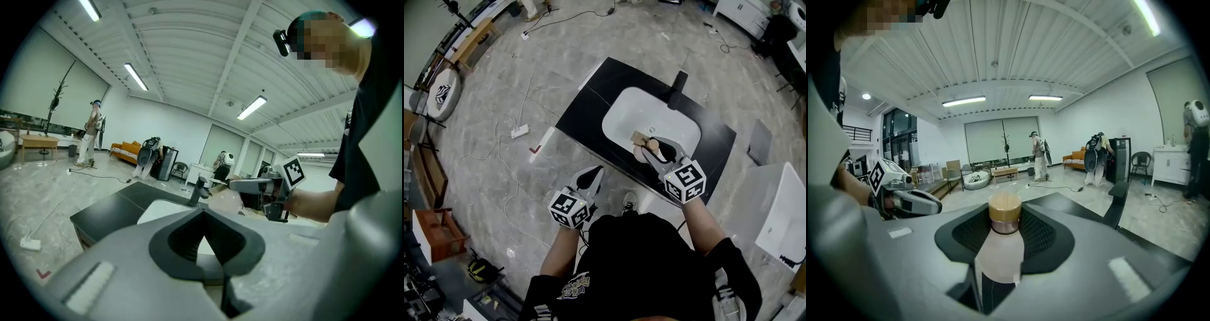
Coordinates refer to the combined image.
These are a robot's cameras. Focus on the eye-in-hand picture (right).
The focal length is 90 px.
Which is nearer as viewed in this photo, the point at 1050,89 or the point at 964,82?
the point at 964,82

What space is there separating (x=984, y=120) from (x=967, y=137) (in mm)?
1052

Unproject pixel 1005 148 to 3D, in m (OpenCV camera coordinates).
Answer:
(-0.128, -0.422, 3.842)

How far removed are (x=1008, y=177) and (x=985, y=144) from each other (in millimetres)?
1706

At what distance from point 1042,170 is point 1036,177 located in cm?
29.3

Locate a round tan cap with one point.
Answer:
(1005,206)

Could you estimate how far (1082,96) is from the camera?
8.481ft

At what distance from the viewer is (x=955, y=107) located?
2.896 m

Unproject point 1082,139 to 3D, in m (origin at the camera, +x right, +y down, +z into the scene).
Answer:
(2.856, -0.794, 3.117)

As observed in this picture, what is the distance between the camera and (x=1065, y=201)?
43.6 centimetres

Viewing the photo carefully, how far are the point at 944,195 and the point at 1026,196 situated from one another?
2.374 m

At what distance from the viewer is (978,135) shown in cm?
401.5

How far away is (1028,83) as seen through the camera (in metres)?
2.072

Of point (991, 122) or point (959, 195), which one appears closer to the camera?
point (959, 195)

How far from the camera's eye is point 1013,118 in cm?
414.3

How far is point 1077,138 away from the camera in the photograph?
3326mm

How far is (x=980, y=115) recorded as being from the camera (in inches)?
150.02

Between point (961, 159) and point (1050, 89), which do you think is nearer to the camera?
point (1050, 89)
